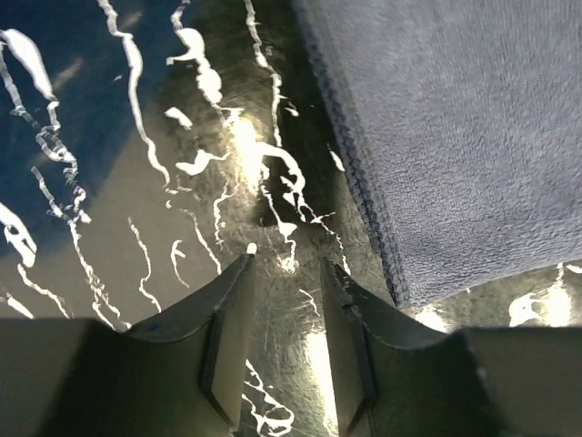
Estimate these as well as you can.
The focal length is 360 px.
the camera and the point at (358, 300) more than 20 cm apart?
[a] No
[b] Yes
a
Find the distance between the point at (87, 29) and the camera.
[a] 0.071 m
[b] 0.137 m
b
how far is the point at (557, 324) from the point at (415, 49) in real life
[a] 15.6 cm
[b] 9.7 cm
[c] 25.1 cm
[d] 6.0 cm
a
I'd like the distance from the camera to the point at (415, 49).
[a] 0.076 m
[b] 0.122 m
b
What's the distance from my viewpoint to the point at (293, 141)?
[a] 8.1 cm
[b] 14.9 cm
b
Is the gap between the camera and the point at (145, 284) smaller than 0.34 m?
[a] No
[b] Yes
b
